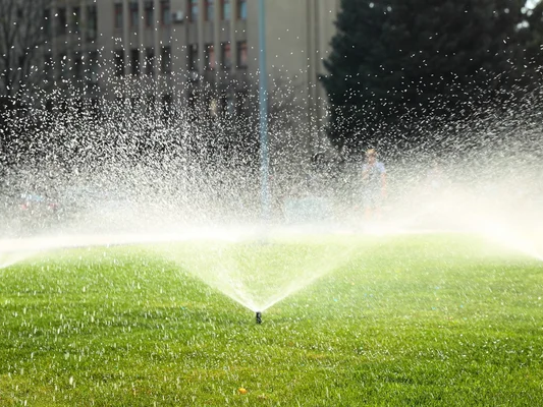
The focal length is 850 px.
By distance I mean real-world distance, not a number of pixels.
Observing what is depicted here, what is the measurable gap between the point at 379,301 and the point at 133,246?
7915 millimetres

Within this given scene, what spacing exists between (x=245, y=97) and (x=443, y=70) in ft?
32.8

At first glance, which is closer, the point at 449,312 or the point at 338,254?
the point at 449,312

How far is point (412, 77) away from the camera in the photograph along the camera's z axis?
97.8ft

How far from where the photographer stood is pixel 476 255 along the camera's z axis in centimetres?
1140

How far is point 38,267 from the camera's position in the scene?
35.8 ft

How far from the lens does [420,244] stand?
540 inches

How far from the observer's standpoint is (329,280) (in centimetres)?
892

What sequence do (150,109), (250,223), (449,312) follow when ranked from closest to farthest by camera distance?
1. (449,312)
2. (250,223)
3. (150,109)

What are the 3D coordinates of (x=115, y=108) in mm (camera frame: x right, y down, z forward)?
(-6918, -4228, 37729)

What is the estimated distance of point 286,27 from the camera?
44.7 meters

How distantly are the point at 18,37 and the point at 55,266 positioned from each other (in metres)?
21.9

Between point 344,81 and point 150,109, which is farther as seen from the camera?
point 150,109

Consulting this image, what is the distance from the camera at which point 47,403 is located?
14.1 feet

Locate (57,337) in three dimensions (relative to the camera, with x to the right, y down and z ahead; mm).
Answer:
(-1490, 933, 5915)

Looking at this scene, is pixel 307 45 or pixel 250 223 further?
pixel 307 45

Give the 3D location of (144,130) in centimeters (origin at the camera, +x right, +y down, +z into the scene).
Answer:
(-497, -284, 3319)

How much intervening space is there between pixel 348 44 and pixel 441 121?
4.99m

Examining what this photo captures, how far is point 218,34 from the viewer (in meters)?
47.2

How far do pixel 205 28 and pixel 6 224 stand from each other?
28.3m

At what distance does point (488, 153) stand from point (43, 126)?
16.8m

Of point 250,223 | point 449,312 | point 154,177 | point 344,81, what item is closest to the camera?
point 449,312

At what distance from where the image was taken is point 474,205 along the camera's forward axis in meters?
23.9
